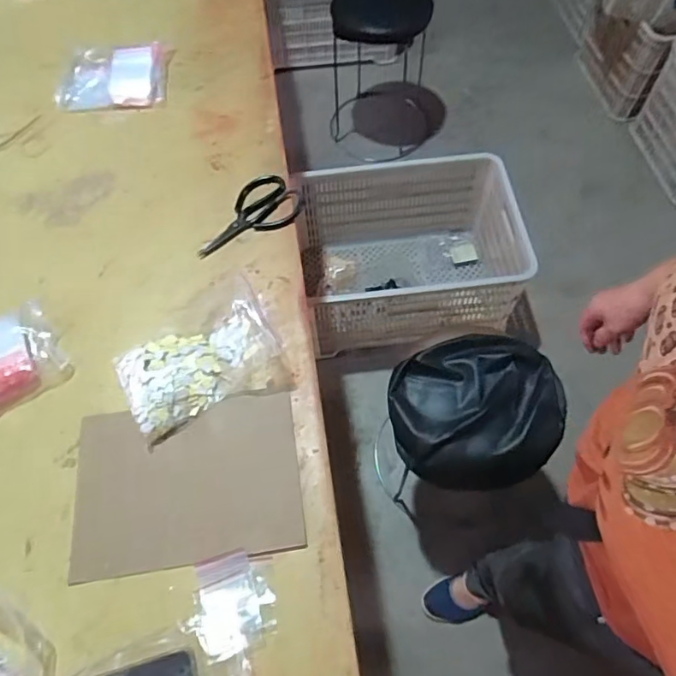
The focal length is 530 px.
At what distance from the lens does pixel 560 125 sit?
1971 mm

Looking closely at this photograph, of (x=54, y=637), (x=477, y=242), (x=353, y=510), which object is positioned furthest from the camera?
(x=477, y=242)

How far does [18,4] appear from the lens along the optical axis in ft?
3.86

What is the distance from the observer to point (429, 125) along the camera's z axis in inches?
80.16

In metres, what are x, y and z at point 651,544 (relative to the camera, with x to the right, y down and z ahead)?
(0.174, 0.115, 0.295)

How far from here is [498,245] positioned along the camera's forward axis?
1638mm

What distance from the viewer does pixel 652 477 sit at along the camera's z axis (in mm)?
305

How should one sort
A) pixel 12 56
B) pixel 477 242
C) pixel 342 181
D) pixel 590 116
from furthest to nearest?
pixel 590 116 → pixel 477 242 → pixel 342 181 → pixel 12 56

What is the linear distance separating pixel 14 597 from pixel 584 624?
2.146ft

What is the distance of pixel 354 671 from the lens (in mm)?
565

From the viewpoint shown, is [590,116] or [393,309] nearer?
[393,309]

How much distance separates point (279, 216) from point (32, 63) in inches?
27.11

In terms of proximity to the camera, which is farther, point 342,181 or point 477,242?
point 477,242

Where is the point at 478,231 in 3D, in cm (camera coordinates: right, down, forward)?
(44.9, -34.0, 169.8)

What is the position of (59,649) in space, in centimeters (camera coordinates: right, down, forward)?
(-30.9, 34.5, 58.9)

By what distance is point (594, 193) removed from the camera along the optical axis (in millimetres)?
1788

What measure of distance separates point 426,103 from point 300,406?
1736 mm

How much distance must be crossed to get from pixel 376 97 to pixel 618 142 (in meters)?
0.91

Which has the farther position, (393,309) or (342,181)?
(342,181)

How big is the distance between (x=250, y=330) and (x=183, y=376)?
0.353ft

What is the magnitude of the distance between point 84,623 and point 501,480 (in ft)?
2.23

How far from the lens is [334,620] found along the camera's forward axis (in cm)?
59.1

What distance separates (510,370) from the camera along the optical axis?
3.218 ft
